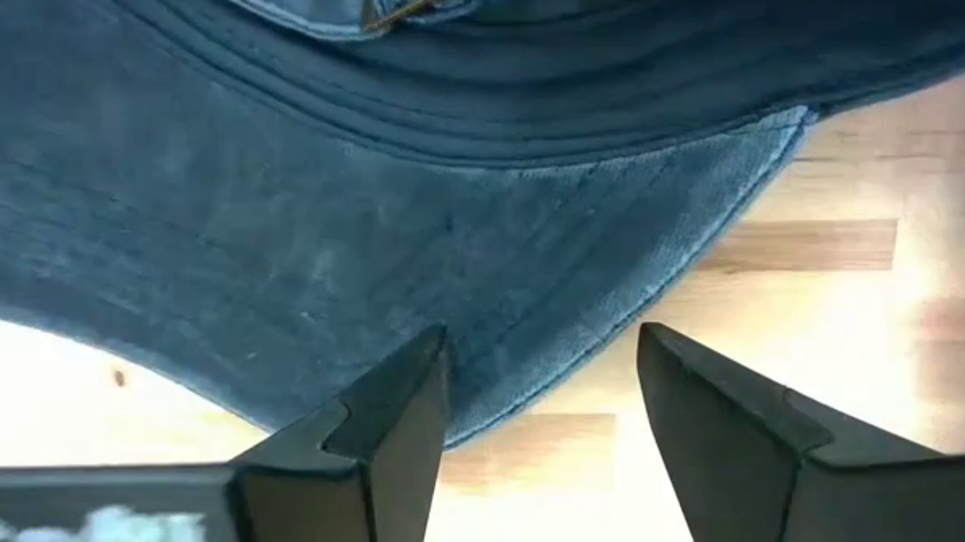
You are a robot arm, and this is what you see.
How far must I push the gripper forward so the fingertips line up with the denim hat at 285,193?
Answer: 0.022 m
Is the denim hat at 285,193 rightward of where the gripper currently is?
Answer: no
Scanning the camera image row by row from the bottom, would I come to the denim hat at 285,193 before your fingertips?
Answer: no
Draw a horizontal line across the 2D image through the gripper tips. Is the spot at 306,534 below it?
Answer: yes
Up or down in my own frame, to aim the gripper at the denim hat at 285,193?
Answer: up
